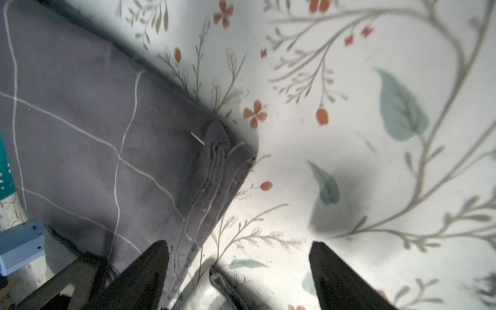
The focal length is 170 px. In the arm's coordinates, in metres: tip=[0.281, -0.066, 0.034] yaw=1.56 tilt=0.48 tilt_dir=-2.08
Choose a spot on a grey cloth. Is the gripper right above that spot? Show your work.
Grey cloth: pixel (112, 167)
Where the gripper would land: (260, 222)
Gap right in the picture ≈ -0.108 m
Gap up in the picture ≈ 0.030 m
Picture right, in the arm's axes = (cos(yaw), sin(yaw)) = (cos(1.56), sin(1.56)) = (0.011, 1.000)
Picture up, in the arm's axes = (-sin(yaw), cos(yaw)) = (-1.000, 0.011)
Move = gap right × picture right + gap up × picture up = -0.108 × (0.011, 1.000) + 0.030 × (-1.000, 0.011) = (-0.031, -0.108) m
Goal = tip + move = (0.281, -0.066) + (-0.031, -0.108) = (0.250, -0.174) m
Distance to move = √((-0.031)² + (-0.108)²) = 0.112 m
Lined up (within 0.02 m)? 0.112 ≥ 0.02, so no
